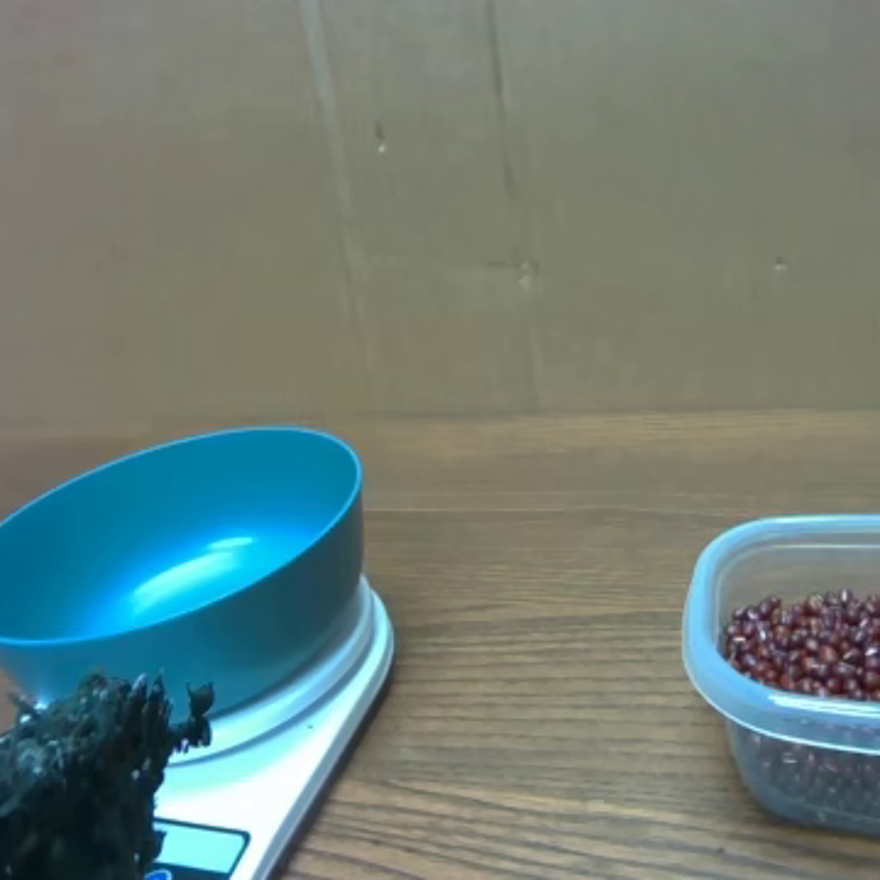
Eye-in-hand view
Say how far the tool tip is from the scale at (240, 790). Round it. Tell me briefly.

approx 10 inches

how far ahead of the gripper tips is the bowl at (169, 573) along its axis
Round it. Tell me briefly.

That'd be 11 inches.

How far left or right should I steer the arm to line up with the bowl at (169, 573)? Round it. Tell me briefly.

8 inches left, roughly.

